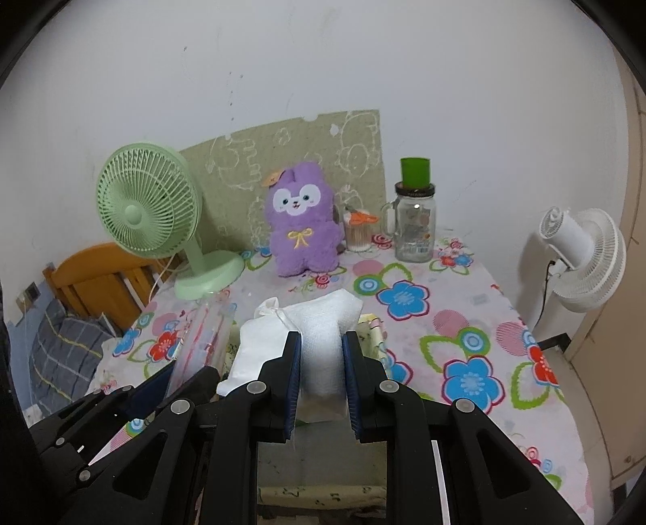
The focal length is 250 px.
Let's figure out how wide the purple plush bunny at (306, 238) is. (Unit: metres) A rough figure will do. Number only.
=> 0.12
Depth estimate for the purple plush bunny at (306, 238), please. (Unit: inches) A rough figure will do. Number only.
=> 17
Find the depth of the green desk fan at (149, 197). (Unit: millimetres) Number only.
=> 302
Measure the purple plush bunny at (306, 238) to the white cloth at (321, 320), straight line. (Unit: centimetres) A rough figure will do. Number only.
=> 33
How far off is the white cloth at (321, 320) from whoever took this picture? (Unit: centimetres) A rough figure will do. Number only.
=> 13
